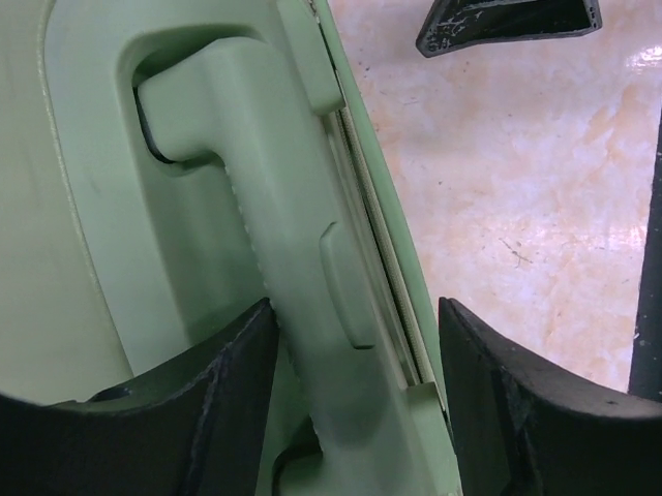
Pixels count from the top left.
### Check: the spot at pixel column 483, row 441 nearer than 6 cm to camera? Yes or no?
No

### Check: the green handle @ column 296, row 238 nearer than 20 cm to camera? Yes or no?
Yes

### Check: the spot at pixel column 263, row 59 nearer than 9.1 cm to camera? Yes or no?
No

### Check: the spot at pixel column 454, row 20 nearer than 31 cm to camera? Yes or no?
Yes

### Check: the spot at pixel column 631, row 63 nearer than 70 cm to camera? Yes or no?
Yes

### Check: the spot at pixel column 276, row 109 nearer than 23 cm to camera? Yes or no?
Yes

